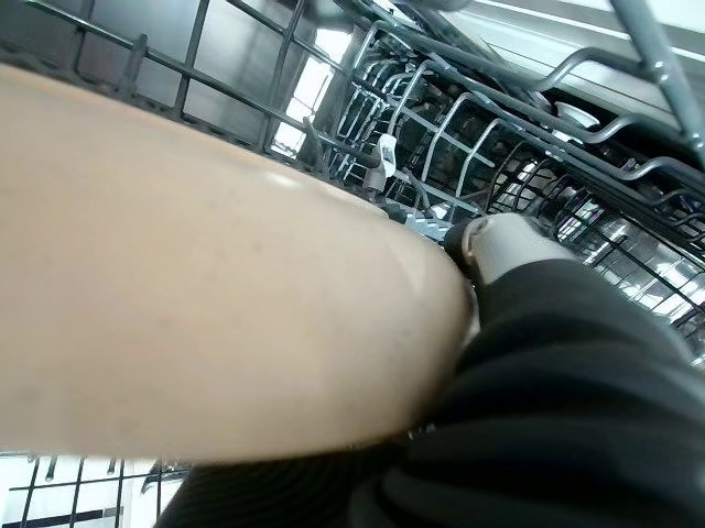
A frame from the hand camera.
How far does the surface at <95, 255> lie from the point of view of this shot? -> roughly 4.5 cm
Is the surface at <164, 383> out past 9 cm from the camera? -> no
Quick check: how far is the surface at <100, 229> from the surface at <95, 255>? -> roughly 0.4 cm
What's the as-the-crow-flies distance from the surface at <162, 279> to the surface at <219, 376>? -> roughly 1.7 cm
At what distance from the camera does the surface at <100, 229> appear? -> roughly 4.6 cm
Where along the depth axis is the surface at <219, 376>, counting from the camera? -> roughly 5.1 cm
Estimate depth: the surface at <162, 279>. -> roughly 4.8 cm
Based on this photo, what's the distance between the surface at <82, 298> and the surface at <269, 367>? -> roughly 2.7 cm
